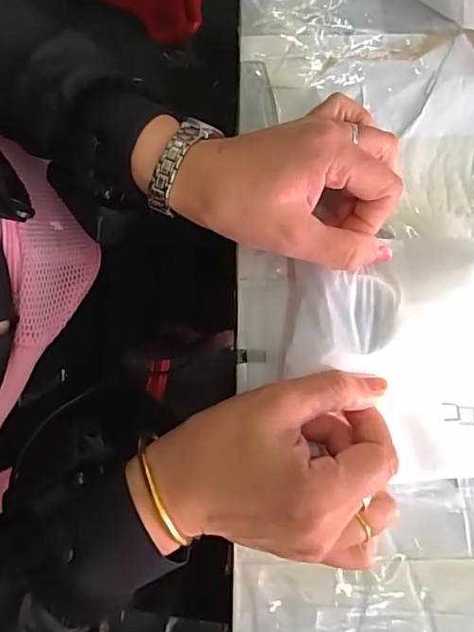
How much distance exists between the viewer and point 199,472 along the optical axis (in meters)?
0.284

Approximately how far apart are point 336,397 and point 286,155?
130mm

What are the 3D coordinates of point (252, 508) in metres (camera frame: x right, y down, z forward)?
(0.007, 0.087, 0.272)

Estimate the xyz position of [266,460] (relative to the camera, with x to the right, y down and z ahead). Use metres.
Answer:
(0.014, 0.065, 0.273)

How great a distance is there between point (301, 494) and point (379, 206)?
151 millimetres

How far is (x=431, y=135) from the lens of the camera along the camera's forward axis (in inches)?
13.41

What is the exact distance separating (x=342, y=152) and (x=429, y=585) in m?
0.249

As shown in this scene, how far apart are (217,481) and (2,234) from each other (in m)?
0.207

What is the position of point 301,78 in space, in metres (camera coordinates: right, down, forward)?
(0.043, -0.166, 0.340)

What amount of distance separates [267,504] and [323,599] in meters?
0.100

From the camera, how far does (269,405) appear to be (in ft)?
0.935

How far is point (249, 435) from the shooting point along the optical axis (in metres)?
0.281

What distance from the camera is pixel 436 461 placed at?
12.94 inches

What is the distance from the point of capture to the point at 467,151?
341mm

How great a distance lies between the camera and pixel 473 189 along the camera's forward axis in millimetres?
337

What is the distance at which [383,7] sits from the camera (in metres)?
0.346

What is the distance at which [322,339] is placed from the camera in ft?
0.970
